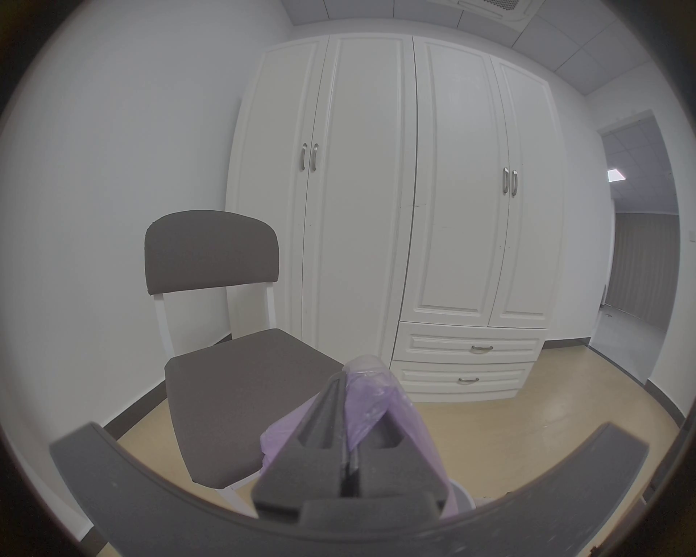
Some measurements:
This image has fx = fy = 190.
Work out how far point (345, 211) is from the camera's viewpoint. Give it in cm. 66.3 cm
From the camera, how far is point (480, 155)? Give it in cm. 54.3 cm
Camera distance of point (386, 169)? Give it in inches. 24.1 in
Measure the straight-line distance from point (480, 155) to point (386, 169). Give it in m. 0.387 m
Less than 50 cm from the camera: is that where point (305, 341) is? No
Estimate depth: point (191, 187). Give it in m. 0.696 m
